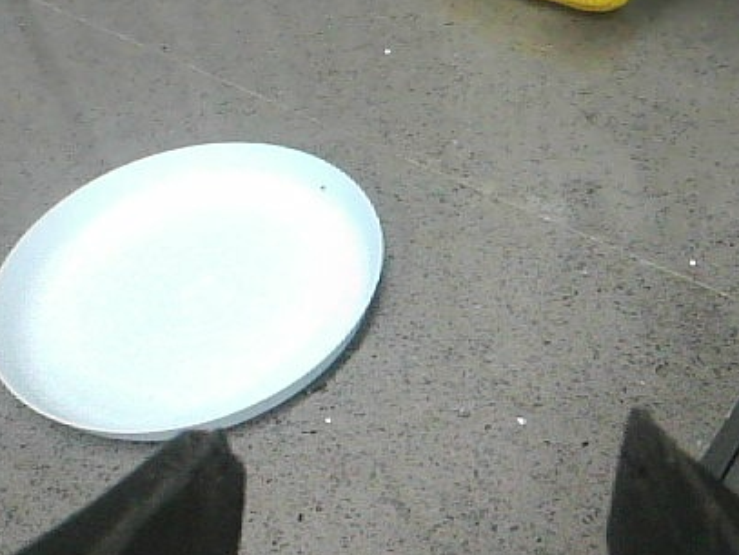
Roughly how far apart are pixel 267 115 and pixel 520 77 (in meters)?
0.15

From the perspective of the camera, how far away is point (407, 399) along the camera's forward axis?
14.85 inches

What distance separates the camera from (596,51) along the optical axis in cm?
53.3

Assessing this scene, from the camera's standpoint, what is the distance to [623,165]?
459mm

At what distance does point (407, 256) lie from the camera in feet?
1.43

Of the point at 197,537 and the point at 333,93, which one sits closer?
the point at 197,537

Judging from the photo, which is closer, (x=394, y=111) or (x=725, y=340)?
(x=725, y=340)

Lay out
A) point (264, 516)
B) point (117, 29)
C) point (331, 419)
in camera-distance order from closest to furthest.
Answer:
point (264, 516), point (331, 419), point (117, 29)

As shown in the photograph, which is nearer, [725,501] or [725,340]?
[725,501]

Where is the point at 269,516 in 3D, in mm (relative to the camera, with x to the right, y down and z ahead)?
(-39, 93, 349)

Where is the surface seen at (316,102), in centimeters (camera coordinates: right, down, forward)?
(-3.1, -10.5, 53.7)

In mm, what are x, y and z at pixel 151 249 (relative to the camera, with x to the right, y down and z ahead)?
(-110, -14, 462)

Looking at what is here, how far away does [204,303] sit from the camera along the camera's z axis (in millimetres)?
431

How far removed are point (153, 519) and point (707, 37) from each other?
51.7 cm

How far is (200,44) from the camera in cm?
60.2

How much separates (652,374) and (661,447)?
276 millimetres

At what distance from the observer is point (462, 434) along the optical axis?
361 millimetres

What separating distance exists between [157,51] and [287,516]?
1.204 feet

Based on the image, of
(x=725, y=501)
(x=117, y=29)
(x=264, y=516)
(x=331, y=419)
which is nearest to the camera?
(x=725, y=501)

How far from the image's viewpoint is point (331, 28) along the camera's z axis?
59.4 cm

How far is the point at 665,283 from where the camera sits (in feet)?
1.31

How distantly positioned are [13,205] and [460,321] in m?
0.27

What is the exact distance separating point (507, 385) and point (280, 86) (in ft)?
0.88
